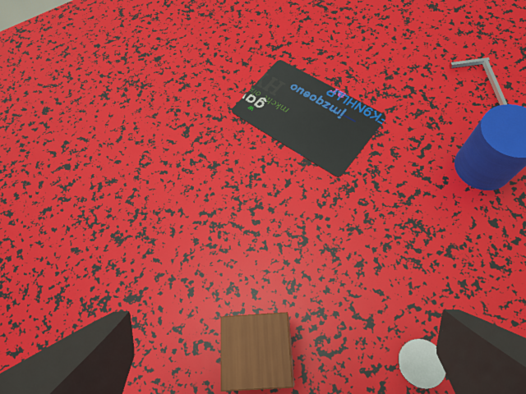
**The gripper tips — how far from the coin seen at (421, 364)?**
Something like 9.4 centimeters.

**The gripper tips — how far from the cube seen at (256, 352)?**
Something like 4.6 centimeters.

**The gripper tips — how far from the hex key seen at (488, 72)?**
Something like 21.8 centimeters.

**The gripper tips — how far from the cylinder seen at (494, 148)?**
Something like 13.7 centimeters.

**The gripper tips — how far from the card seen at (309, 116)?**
Something like 15.5 centimeters.

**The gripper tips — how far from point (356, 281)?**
Something like 8.7 centimeters.

